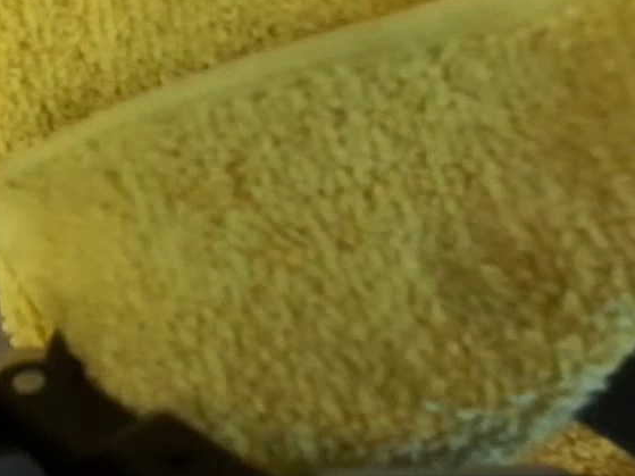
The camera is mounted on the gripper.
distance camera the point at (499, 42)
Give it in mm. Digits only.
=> 136
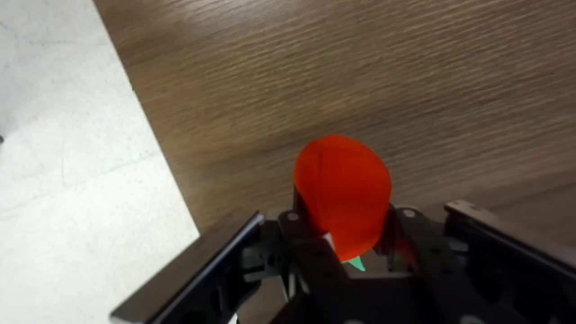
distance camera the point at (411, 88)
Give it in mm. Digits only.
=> 189
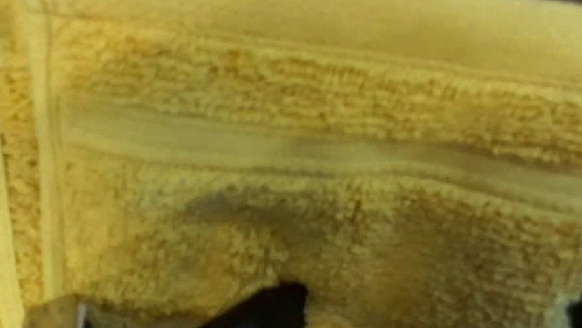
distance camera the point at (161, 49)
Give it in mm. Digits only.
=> 108
